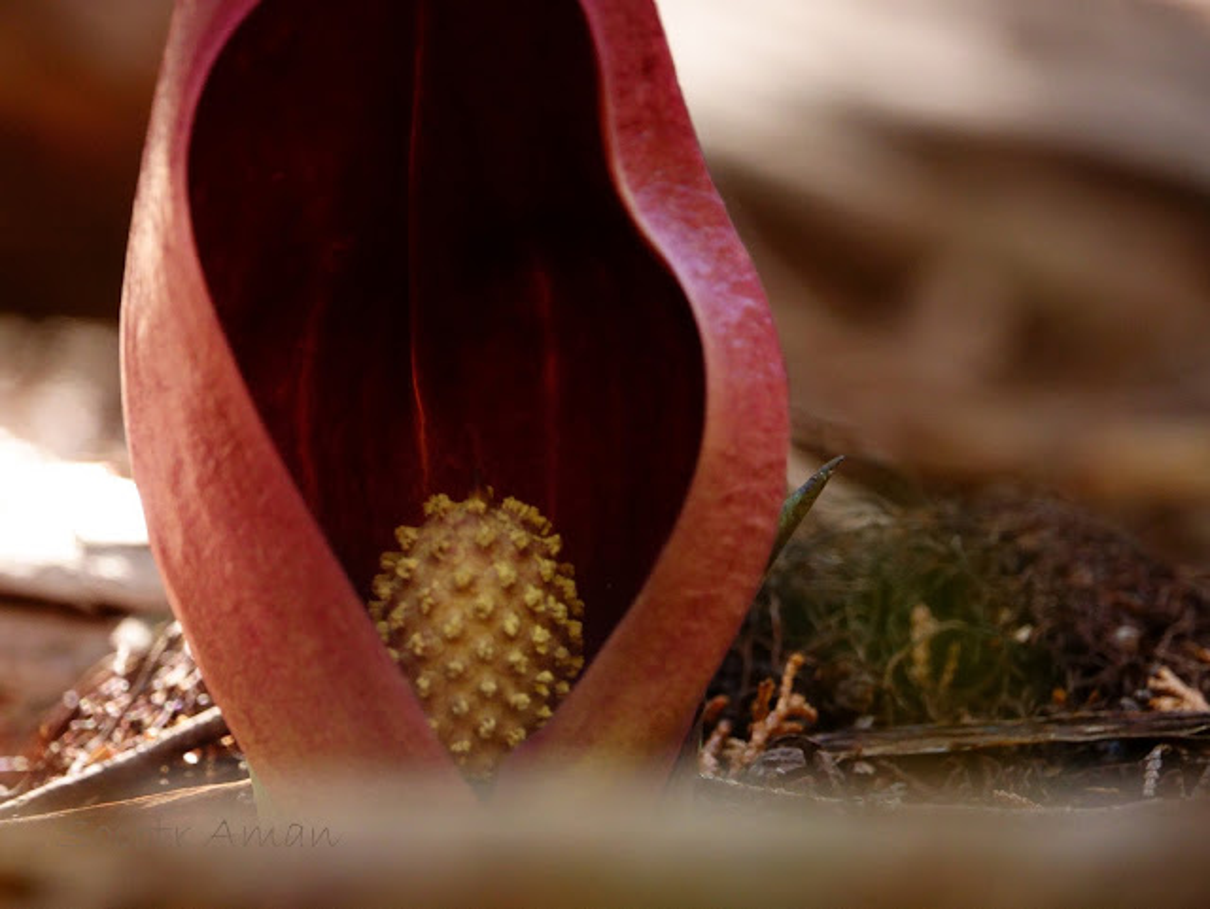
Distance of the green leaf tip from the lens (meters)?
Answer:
0.214
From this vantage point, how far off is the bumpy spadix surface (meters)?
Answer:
0.208
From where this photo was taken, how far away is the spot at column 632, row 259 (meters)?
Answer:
0.211
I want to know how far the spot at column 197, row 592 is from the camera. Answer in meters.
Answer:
0.184
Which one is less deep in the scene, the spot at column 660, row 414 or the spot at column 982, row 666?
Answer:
spot at column 660, row 414
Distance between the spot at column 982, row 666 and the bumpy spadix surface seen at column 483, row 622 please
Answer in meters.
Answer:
0.125
